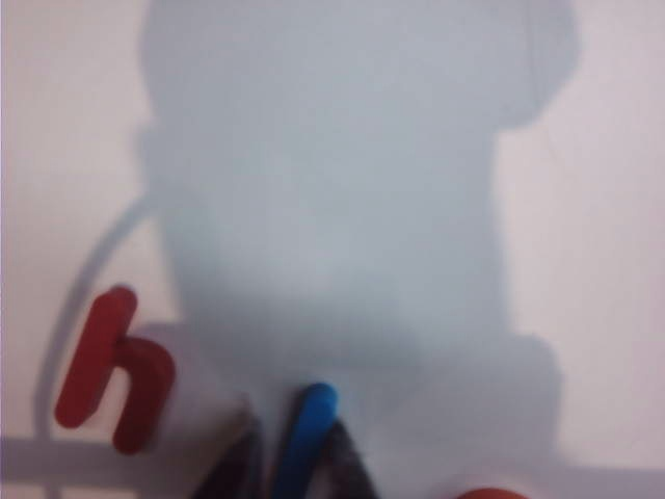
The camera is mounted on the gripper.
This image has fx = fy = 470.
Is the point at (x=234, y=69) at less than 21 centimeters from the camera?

Yep

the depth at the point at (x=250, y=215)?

9.3 centimeters

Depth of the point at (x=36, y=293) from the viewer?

9.9 centimeters

